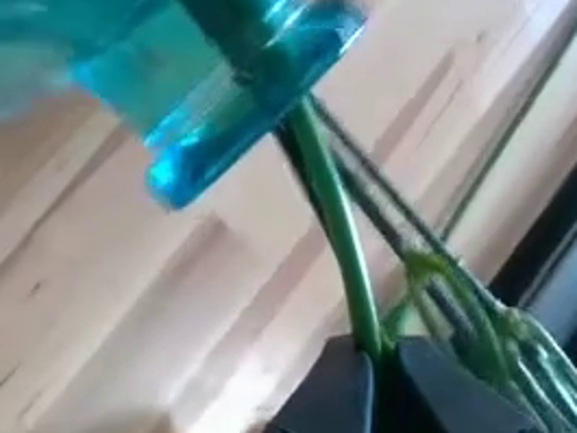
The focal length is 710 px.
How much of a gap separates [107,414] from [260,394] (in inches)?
2.77

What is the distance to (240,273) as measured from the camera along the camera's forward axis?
0.851ft

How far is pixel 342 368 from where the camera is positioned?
3.59 inches

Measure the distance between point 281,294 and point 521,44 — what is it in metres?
0.16

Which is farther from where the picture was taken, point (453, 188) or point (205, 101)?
point (453, 188)

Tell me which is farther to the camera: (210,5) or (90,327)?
(90,327)

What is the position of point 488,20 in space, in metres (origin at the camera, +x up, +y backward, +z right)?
(0.081, -0.293, 0.083)

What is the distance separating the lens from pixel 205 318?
257mm

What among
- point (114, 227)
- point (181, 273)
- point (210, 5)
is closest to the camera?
point (210, 5)

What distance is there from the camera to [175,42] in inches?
3.80

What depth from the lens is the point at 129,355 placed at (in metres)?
0.24

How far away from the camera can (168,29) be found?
9.6 centimetres

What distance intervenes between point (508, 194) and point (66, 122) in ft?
0.77

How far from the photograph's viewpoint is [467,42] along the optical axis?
0.948ft

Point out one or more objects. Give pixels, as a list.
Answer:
- green stem [342, 257]

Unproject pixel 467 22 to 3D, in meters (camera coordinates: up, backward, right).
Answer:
(0.078, -0.284, 0.072)

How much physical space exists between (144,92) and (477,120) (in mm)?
241

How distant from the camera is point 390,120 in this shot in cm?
27.9
